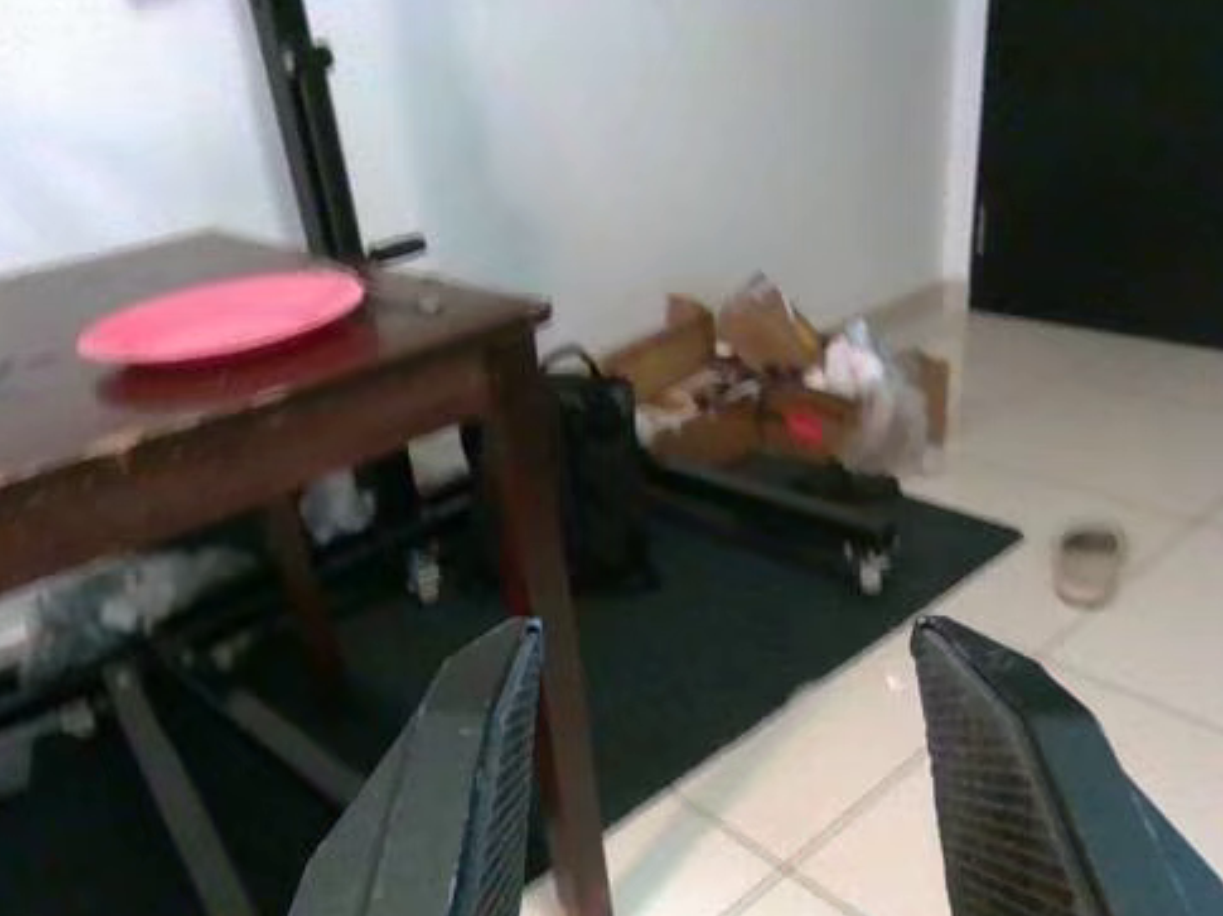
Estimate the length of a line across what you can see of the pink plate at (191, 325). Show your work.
Actual size: about 19.8 cm
Endpoints: (79, 350), (365, 288)
Size in the image = sqrt((365 - 79)^2 + (350 - 288)^2) = 293 px
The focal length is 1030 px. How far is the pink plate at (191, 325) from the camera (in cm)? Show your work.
Depth = focal length * actual size / size in the image = 1030 * 19.8 / 293 = 69.6 cm
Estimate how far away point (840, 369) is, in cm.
180.1
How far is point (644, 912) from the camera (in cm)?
103.4
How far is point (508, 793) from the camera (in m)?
0.088
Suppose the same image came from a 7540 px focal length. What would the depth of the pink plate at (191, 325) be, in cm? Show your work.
Depth = focal length * actual size / size in the image = 7540 * 19.8 / 293 = 509.5 cm
